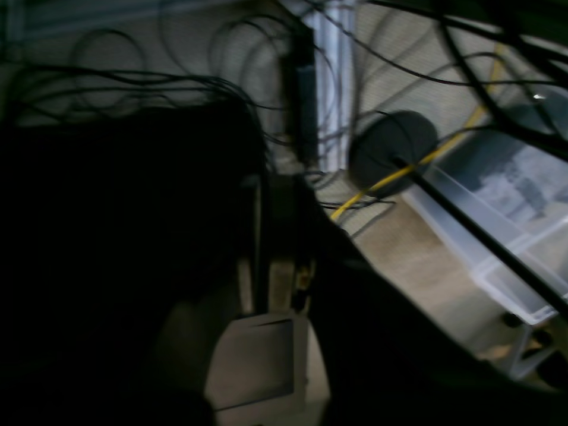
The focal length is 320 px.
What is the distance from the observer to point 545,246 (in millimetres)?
669

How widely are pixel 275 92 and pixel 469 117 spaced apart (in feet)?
1.580

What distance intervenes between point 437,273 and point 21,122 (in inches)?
46.66

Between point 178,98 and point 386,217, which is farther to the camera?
point 386,217

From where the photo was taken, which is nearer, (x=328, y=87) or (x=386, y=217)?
(x=328, y=87)

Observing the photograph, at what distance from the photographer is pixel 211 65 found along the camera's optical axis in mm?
578

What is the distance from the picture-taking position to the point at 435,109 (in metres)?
0.755

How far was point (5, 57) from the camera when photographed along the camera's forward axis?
501 millimetres

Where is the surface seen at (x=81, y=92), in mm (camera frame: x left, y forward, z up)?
(359, 558, 213)

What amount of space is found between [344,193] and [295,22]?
40.3 centimetres

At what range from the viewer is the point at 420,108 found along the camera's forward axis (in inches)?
29.36

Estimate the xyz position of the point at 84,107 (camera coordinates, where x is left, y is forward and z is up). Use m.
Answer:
(0.362, 0.573, 0.191)

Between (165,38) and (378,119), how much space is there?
45.6 centimetres

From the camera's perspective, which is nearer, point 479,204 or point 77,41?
point 77,41

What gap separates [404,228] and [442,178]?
174 millimetres

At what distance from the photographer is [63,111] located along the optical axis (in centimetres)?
56.9

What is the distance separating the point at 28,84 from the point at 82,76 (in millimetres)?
92

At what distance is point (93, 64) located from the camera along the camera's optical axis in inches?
21.21

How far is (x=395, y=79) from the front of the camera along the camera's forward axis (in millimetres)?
694

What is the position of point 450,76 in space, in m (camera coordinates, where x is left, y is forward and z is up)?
(-0.360, 0.714, 0.295)

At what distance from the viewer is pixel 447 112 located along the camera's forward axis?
76.5 cm
